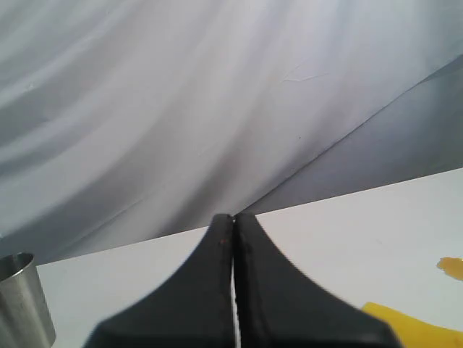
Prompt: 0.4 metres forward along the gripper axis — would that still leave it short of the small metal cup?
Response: nope

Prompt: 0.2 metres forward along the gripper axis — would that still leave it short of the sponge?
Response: nope

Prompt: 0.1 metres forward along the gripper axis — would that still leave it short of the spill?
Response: yep

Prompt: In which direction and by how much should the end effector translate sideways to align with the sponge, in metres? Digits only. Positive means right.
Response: +0.140

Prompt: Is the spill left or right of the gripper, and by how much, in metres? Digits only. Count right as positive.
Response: +0.208

